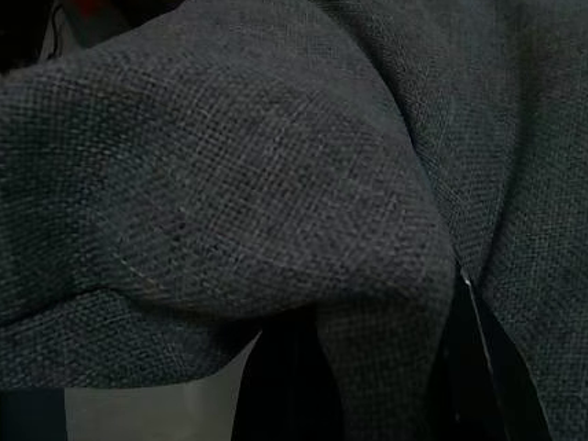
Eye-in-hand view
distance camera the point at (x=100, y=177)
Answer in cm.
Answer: around 6.7cm
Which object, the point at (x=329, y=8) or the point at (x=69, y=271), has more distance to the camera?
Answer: the point at (x=329, y=8)
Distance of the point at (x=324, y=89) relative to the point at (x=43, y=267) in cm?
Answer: around 4.1cm
